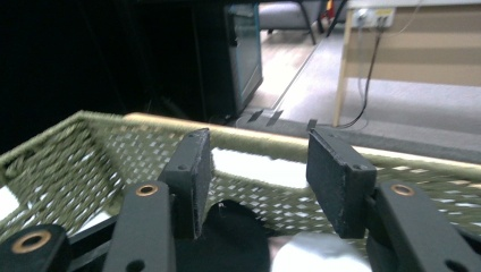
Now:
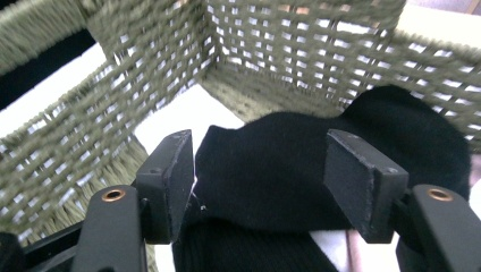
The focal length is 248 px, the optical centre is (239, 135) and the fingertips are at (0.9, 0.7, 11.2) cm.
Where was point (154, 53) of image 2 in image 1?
[64, 194]
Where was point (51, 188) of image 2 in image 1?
out of view
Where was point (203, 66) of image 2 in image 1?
[110, 195]
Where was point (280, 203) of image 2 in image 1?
out of view
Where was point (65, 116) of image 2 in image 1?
out of view
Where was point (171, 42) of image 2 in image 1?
[80, 183]
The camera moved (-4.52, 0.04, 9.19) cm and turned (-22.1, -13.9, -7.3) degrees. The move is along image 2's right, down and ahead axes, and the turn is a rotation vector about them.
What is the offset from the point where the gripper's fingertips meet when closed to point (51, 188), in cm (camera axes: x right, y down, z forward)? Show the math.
Match in image 1: out of view, so can't triangulate
Estimated depth ≈ 17.0 cm
Right of the camera ≈ -13.1 cm
Down from the camera ≈ 3.7 cm
Offset = (right, down, depth) − fingertips = (-13.1, 3.7, 17.0) − (0.9, 0.7, 11.2) = (-14.0, 3.0, 5.8) cm
Would closing now pinch that exact spot? no
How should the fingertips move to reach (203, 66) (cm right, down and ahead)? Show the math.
Match in image 1: (110, 195)
Lens distortion: small, but the parallax is too slight for a reliable depth
Estimated depth ≈ 23.0 cm
Right of the camera = (x − centre x) × depth / focal length = (203 − 239) × 23.0 / 248 = -3.3 cm
Down from the camera = (y − centre y) × depth / focal length = (66 − 135) × 23.0 / 248 = -6.4 cm
Offset = (right, down, depth) − fingertips = (-3.3, -6.4, 23.0) − (0.9, 0.7, 11.2) = (-4.2, -7.1, 11.8) cm
Would closing now pinch that exact spot? no
